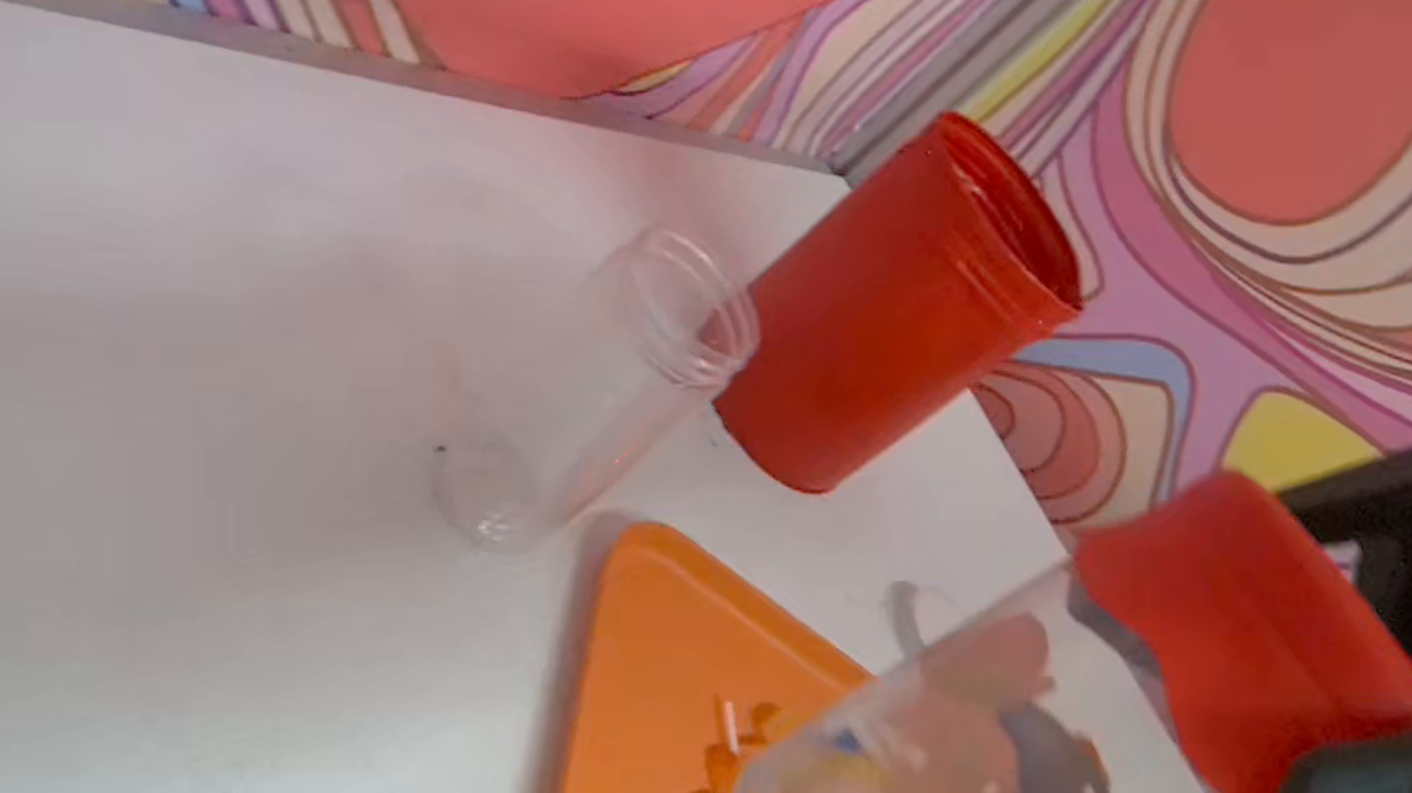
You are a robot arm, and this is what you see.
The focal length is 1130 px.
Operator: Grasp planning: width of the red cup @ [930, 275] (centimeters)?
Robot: 10 cm
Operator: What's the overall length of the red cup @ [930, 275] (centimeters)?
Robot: 19 cm
